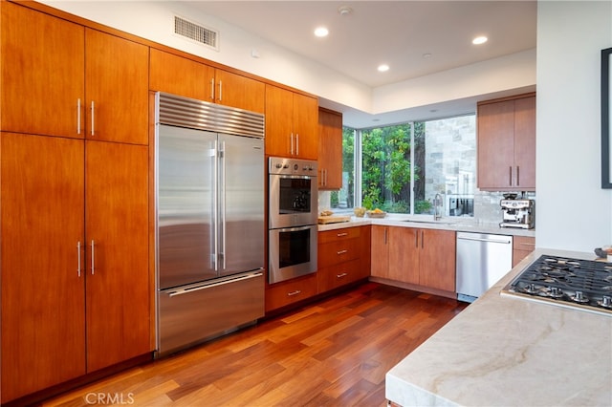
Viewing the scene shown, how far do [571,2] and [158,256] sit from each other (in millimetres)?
3148

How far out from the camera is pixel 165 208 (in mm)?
2453

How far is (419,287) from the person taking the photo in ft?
13.9

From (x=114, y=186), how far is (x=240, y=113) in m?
1.20

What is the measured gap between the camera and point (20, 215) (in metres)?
1.88

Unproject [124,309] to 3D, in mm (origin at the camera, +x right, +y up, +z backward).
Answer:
(-1256, -732, -2289)

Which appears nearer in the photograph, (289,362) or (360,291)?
(289,362)

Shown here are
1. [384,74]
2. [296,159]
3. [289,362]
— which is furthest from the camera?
[384,74]

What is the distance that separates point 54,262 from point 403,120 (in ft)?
14.9

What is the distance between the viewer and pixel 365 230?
4.45 m

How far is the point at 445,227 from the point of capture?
3.88 m

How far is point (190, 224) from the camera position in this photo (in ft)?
8.48

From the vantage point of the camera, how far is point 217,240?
275 centimetres

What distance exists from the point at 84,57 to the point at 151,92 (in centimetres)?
44

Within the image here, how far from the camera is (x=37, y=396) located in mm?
1968

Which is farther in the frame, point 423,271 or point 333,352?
point 423,271

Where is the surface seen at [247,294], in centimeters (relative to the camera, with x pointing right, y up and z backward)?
(-53, -83, -298)

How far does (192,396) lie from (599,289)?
2111mm

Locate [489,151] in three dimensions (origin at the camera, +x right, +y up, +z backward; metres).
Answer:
(2.16, 0.62, -3.90)

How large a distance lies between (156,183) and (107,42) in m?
0.98

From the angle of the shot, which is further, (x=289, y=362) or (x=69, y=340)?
(x=289, y=362)

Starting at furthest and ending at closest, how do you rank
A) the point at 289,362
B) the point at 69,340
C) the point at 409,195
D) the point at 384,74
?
1. the point at 409,195
2. the point at 384,74
3. the point at 289,362
4. the point at 69,340

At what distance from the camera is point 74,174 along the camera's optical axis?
2055 mm
